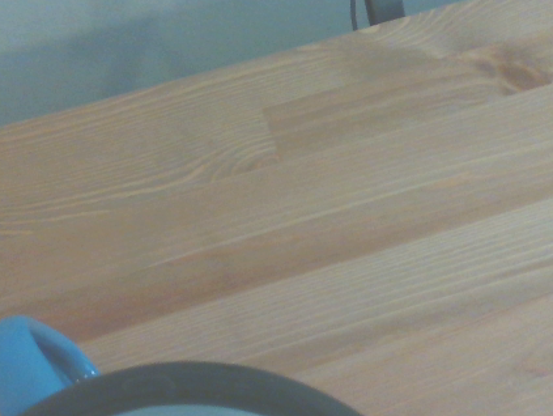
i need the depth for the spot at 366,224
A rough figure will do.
approx. 52 cm

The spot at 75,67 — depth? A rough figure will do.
approx. 98 cm

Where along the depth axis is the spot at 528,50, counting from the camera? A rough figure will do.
approx. 58 cm

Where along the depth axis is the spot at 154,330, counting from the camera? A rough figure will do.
approx. 48 cm

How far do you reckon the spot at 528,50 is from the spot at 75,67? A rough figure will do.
approx. 60 cm

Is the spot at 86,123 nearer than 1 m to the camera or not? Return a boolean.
true

